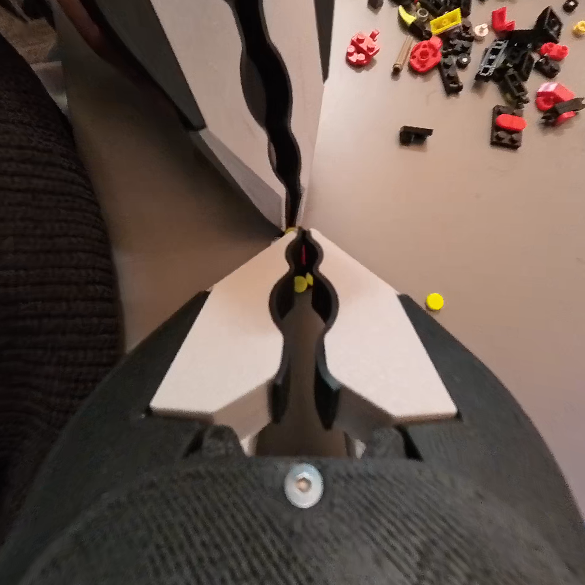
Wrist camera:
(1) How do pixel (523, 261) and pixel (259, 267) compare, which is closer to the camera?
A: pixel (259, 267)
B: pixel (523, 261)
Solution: A
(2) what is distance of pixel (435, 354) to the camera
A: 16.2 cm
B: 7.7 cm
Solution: B
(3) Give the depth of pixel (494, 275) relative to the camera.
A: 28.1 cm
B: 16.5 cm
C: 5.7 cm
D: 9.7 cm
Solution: B
